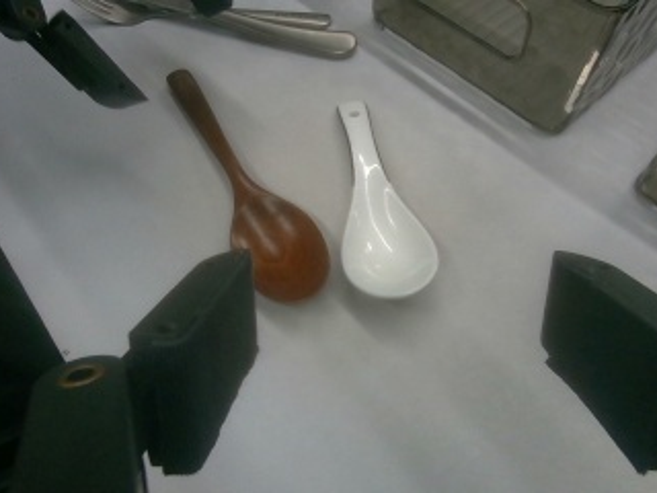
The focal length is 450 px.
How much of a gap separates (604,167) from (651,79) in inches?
3.12

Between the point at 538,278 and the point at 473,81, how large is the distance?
0.413ft

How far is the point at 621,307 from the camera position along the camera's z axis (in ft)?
0.238

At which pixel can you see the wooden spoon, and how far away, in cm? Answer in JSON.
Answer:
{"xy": [253, 206], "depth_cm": 21.7}

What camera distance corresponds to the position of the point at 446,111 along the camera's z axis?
25.7cm

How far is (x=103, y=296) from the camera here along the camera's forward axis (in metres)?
0.222

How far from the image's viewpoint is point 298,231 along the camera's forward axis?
207mm

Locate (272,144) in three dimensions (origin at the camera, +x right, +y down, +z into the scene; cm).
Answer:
(-3.2, -5.8, 25.7)

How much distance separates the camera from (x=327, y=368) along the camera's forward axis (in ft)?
0.637

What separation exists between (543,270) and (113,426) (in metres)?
0.197

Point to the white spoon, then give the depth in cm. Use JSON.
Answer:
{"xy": [382, 233], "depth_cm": 20.7}

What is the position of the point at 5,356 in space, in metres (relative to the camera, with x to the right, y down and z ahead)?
(-0.184, 0.063, 0.266)

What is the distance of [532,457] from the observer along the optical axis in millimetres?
169

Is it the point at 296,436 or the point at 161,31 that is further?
the point at 161,31

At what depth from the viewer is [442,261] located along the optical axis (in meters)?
0.213

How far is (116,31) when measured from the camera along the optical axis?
0.318 metres

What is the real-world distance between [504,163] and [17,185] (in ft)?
0.886

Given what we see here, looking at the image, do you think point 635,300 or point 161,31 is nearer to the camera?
point 635,300

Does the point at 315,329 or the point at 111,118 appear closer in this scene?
the point at 315,329
